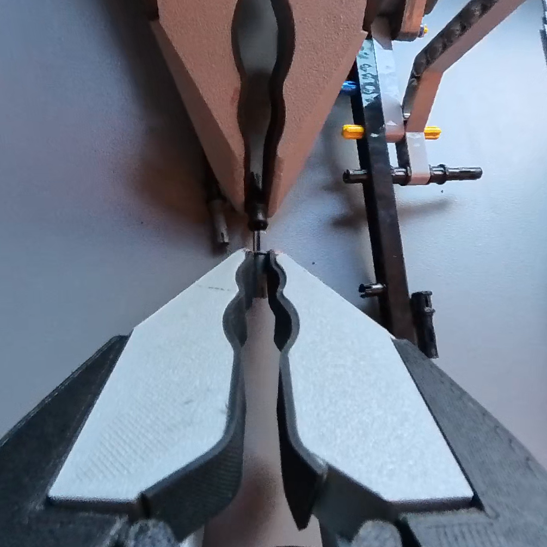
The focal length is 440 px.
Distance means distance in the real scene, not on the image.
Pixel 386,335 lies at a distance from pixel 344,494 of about 4.0cm.
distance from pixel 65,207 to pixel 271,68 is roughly 10.1cm
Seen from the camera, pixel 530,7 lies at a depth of 21.9cm.
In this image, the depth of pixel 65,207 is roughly 15.6cm.
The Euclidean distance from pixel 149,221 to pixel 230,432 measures 10.5cm.
